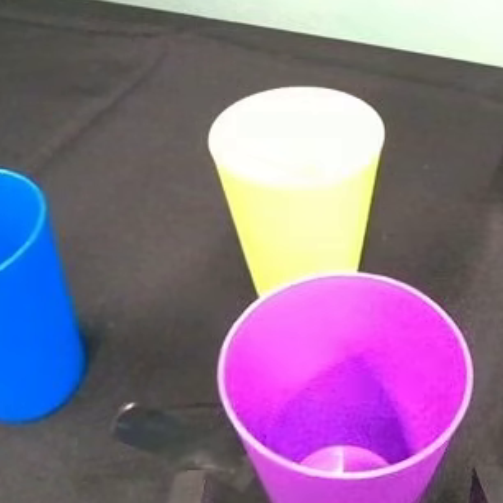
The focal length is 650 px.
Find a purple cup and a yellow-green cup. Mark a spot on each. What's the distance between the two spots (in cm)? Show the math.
Purple cup: pixel (346, 369), depth: about 20.7 cm
Yellow-green cup: pixel (295, 150), depth: about 26.9 cm
Difference in the image plane: about 8.4 cm
Depth difference = 26.9 - 20.7 = 6.2 cm
Straight-line distance = sqrt(difference in the image plane^2 + depth difference^2) = sqrt(8.4^2 + 6.2^2) = 10.4 cm
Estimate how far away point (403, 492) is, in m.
0.159
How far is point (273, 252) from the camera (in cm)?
24.7
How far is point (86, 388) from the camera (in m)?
0.262
